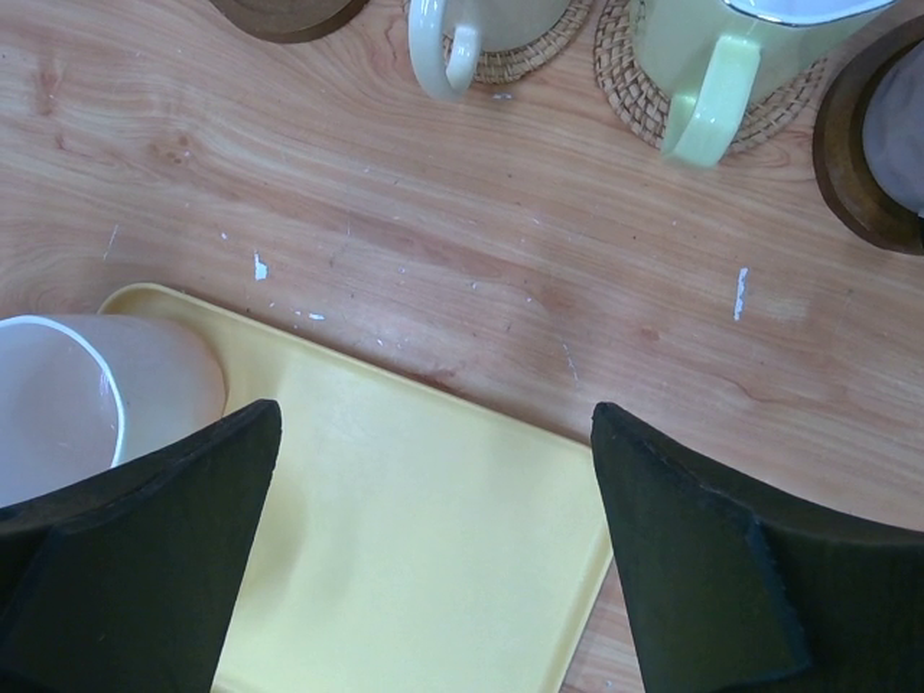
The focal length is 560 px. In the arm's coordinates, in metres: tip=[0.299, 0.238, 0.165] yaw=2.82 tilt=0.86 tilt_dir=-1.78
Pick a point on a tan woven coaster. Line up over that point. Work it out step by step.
Tan woven coaster: pixel (640, 104)
Where the gripper would land: (483, 374)
Offset right in the image ≈ 0.078 m
Offset up in the image ≈ 0.135 m
Image right, in the arm's axes = (cos(yaw), sin(yaw)) = (cos(2.82), sin(2.82)) = (-0.949, 0.316)
Image up, in the arm's axes = (-sin(yaw), cos(yaw)) = (-0.316, -0.949)
Move = offset right × image right + offset up × image up = 0.078 × (-0.949, 0.316) + 0.135 × (-0.316, -0.949) = (-0.117, -0.103) m
Target = tip + move = (0.299, 0.238) + (-0.117, -0.103) = (0.182, 0.135) m
Length of the move = √((-0.117)² + (-0.103)²) = 0.156 m
Lined up to begin with (within 0.02 m)? 0.156 ≥ 0.02, so no
